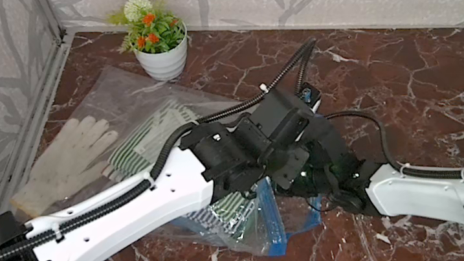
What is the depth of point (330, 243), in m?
0.887
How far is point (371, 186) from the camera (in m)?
0.658
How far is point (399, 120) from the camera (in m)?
1.066
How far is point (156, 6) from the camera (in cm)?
107.0
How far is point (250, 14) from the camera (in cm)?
124.2
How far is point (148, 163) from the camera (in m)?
0.923
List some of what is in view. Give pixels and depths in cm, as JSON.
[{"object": "white work glove", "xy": [80, 141], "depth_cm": 101.6}, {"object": "white pot with plant", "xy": [156, 36], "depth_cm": 100.4}]
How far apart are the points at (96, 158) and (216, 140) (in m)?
0.534
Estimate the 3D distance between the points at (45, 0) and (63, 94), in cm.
24.7
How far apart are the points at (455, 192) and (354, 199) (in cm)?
17.6
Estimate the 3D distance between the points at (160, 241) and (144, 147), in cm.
18.1
